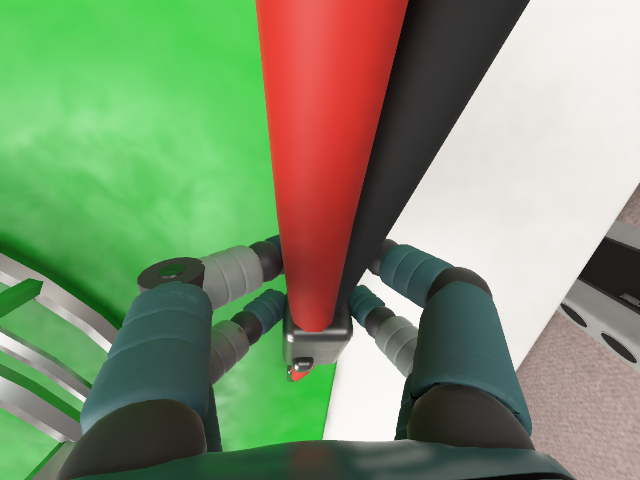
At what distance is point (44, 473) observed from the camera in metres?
0.151

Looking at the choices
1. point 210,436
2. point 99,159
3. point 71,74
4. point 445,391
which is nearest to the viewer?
point 445,391

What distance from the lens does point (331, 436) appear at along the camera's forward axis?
0.353m

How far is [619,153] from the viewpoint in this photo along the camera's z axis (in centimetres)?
19.8

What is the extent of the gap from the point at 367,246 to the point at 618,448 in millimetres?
1825

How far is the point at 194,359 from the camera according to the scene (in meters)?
0.050

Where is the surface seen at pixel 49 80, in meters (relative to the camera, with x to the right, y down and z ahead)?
(-0.164, -0.097, 0.149)

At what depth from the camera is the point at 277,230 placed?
20.0 centimetres

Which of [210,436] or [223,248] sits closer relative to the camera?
[210,436]

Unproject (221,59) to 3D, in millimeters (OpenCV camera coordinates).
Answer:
(-60, -109, 149)

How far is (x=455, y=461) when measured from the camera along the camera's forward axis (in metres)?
0.031

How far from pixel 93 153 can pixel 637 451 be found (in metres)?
1.894

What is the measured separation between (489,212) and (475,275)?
17.5cm

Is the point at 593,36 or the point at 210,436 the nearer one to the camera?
the point at 210,436

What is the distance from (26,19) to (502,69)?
0.949ft

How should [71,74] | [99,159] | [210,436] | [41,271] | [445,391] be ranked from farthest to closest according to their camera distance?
[41,271] > [99,159] > [71,74] > [210,436] > [445,391]

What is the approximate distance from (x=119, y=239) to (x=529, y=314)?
1.325 feet

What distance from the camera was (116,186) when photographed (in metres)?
0.178

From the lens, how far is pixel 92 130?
0.531 feet

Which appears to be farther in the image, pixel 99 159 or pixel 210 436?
pixel 99 159

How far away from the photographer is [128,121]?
0.161m

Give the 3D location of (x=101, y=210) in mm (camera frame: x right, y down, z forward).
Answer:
(-164, -22, 185)

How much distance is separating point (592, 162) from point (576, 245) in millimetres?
79
